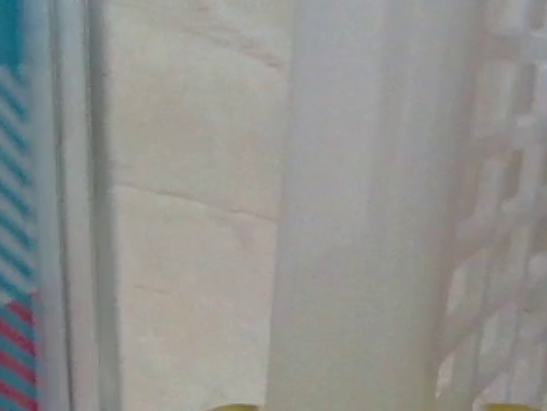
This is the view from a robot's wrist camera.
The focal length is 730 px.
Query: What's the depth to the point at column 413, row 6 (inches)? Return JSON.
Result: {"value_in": 2.6}
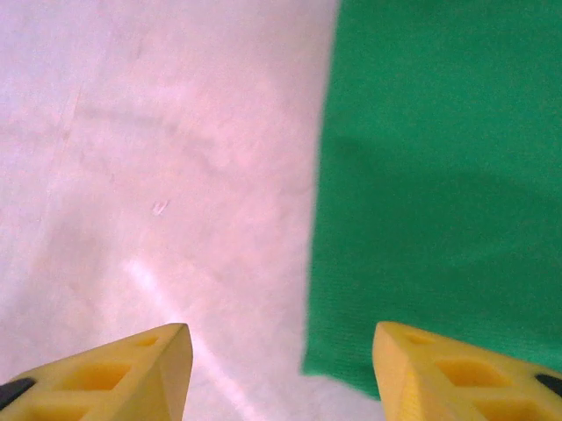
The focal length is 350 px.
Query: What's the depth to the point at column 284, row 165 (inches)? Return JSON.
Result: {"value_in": 7.4}
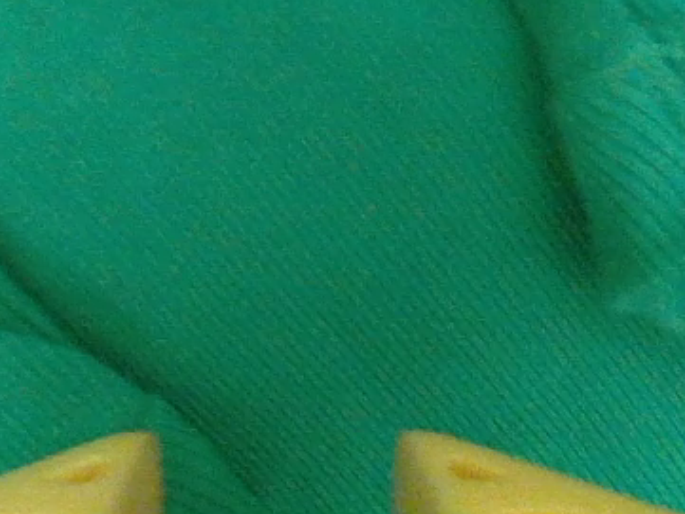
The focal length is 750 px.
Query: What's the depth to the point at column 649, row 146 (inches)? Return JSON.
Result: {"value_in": 3.5}
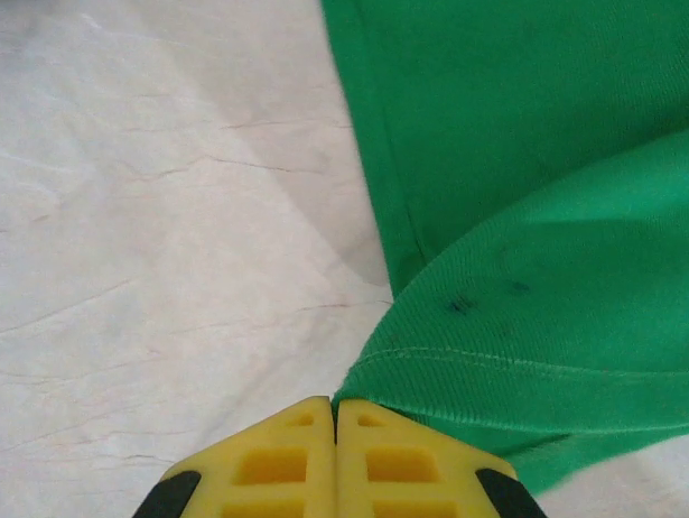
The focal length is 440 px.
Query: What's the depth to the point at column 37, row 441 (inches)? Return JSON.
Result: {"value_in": 9.0}
